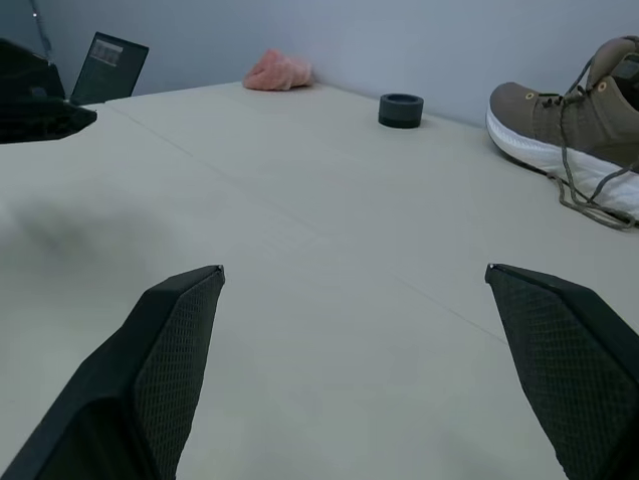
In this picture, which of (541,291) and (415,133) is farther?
(415,133)

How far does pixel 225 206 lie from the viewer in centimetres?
34.5

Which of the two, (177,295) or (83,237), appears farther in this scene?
(83,237)

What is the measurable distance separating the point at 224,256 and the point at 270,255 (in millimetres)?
33

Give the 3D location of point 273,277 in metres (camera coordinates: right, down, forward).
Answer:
(-0.030, 0.025, 0.263)

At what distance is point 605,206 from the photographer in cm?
35.2

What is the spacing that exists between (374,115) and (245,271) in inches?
16.83

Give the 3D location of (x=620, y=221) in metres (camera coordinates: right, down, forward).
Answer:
(0.264, -0.016, 0.346)

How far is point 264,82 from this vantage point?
2.372 ft

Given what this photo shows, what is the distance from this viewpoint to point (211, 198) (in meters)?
0.357

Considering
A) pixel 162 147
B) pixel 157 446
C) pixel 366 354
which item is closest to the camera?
pixel 157 446

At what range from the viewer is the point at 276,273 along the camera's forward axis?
0.266 m

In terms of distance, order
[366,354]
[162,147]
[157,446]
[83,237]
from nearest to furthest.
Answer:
1. [157,446]
2. [366,354]
3. [83,237]
4. [162,147]

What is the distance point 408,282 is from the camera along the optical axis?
0.265 metres

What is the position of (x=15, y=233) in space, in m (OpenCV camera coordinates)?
(-0.226, -0.004, 0.290)

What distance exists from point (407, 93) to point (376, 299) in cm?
50.9

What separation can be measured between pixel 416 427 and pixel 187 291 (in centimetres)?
13.9

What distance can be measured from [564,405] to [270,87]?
0.739 meters

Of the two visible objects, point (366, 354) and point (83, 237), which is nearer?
point (366, 354)

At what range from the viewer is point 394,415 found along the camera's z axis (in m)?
0.180

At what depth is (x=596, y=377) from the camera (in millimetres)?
64

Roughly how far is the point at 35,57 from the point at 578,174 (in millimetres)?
444

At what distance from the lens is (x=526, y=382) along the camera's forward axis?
3.35 inches
